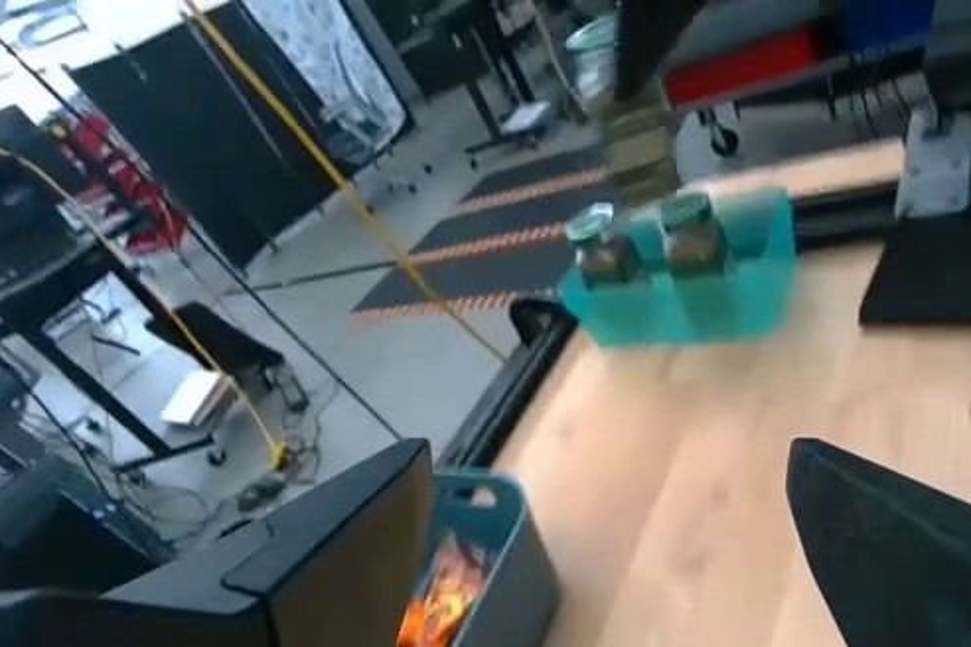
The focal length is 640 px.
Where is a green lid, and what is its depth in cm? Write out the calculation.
Pixel: (689, 215)
Edge pixels: (659, 214), (711, 204)
Span in pixels = √((711 − 659)² + (214 − 204)²) = 53 px
True span ≈ 4.0 cm
Depth = focal length × true span ÷ span in pixels = 640 × 4.0 ÷ 53 = 48.3 cm
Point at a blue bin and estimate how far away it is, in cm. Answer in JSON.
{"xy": [723, 306], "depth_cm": 49.4}
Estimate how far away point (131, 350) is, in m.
3.626
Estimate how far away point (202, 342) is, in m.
2.878
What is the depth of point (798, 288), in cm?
52.8
